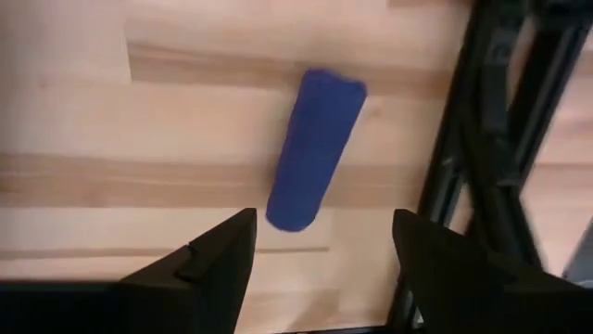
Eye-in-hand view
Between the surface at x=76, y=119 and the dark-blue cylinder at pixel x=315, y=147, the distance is 151 mm.
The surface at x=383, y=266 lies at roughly 281 mm from the camera.
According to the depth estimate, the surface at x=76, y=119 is 189 mm from the camera.
